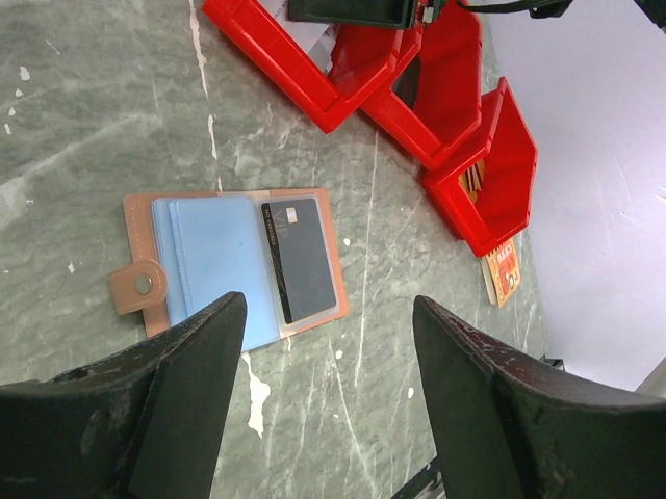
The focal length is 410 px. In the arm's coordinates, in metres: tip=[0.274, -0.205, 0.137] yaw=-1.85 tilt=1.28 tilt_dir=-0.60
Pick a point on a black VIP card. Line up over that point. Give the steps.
Black VIP card: at (292, 222)
Spot straight below the gripper: (177, 324)
Error right in the image ≈ 0.073 m
Error up in the image ≈ 0.077 m
Image right, in the arm's axes = (cos(yaw), sin(yaw)) = (cos(-1.85), sin(-1.85)) = (-0.276, -0.961)
Image up, in the arm's axes = (-sin(yaw), cos(yaw)) = (0.961, -0.276)
Move = error right × image right + error up × image up = 0.073 × (-0.276, -0.961) + 0.077 × (0.961, -0.276) = (0.054, -0.091) m
Target = tip + move = (0.274, -0.205) + (0.054, -0.091) = (0.328, -0.296) m
Length of the move = √(0.054² + (-0.091)²) = 0.106 m
Lined up before moving (within 0.02 m)? 0.106 ≥ 0.02, so no
